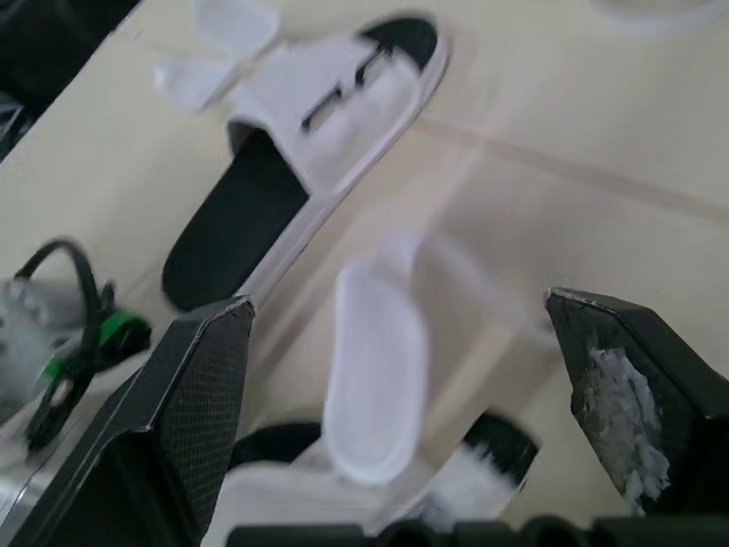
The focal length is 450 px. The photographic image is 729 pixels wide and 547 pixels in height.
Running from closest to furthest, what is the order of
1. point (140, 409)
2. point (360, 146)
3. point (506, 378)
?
point (140, 409), point (506, 378), point (360, 146)

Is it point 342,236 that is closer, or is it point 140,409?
point 140,409

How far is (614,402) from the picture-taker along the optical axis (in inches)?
2.94

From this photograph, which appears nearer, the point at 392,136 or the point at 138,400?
the point at 138,400

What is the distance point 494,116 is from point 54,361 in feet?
0.87

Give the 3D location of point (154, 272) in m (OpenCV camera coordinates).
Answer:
(-0.161, -0.004, 0.340)

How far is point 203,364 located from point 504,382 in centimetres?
15.7

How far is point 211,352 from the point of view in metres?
0.08

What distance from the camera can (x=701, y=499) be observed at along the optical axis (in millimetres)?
60

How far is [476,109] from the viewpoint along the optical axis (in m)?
0.28

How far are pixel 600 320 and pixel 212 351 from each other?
69mm

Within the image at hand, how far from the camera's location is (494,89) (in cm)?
27.7

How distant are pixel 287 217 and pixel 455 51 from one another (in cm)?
16.6

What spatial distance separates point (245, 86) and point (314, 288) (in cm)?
15.5

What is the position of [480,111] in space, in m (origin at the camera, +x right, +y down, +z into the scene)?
(0.072, -0.104, 0.274)

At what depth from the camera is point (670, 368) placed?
0.06 metres

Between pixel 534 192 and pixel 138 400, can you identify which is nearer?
pixel 138 400

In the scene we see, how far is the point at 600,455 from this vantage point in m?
0.08

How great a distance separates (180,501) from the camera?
6.4cm

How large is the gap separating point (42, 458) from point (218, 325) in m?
0.13

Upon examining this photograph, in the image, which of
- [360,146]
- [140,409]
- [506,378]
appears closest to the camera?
[140,409]

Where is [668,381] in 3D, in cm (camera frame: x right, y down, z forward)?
(4.4, 1.5, 6.3)

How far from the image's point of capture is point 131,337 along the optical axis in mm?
221
